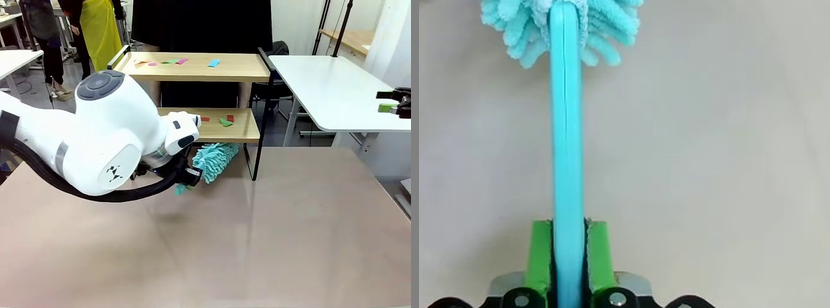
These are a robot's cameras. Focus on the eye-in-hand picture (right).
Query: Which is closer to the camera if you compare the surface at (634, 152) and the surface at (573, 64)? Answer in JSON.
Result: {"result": "surface at (573, 64)"}
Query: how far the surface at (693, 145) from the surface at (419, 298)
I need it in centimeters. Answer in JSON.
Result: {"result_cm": 20.9}
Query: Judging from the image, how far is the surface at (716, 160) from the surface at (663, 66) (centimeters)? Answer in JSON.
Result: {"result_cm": 7.3}
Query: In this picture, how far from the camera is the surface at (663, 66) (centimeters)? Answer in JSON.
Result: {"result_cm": 28.5}
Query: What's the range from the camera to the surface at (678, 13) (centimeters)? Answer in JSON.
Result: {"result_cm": 28.9}
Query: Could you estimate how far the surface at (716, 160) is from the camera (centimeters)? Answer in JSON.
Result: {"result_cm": 29.0}
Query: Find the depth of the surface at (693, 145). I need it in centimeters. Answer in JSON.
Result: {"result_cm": 28.7}
